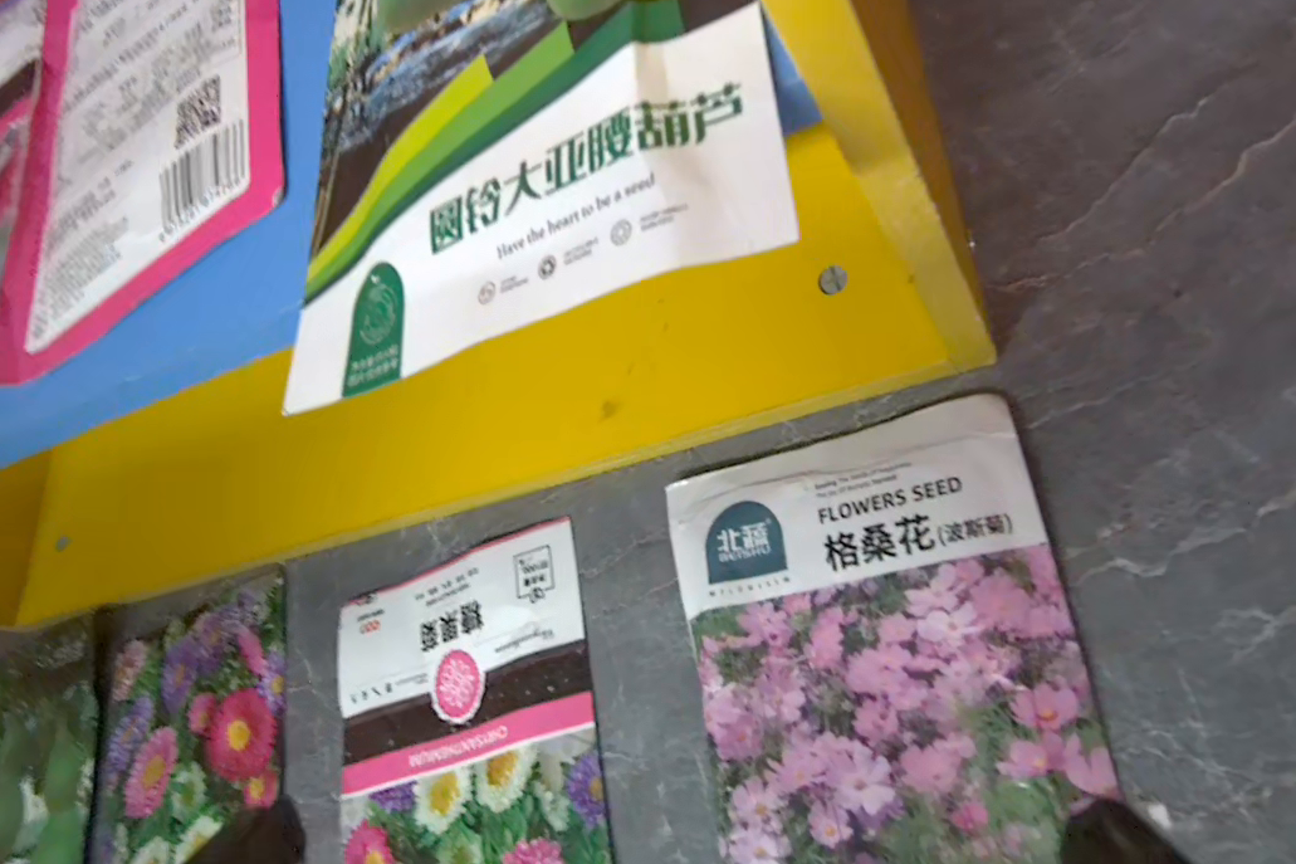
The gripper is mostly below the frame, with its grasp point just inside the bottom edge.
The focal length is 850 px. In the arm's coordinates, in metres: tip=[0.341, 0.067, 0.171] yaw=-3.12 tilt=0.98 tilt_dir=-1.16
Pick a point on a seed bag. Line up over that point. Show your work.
Seed bag: pixel (903, 728)
Where the gripper would land: (959, 811)
Offset right in the image: about -0.013 m
Offset up in the image: about 0.018 m
Image right, in the arm's axes = (cos(yaw), sin(yaw)) = (cos(-3.12), sin(-3.12)) = (-1.000, -0.022)
Image up, in the arm's axes = (-sin(yaw), cos(yaw)) = (0.022, -1.000)
Move = offset right * image right + offset up * image up = -0.013 * (-1.000, -0.022) + 0.018 * (0.022, -1.000) = (0.013, -0.018) m
New position = tip + move = (0.341, 0.067) + (0.013, -0.018) = (0.354, 0.049) m
Distance to move = sqrt(0.013^2 + (-0.018)^2) = 0.022 m
Lined up to begin with (within 0.02 m)? 0.022 >= 0.02, so no
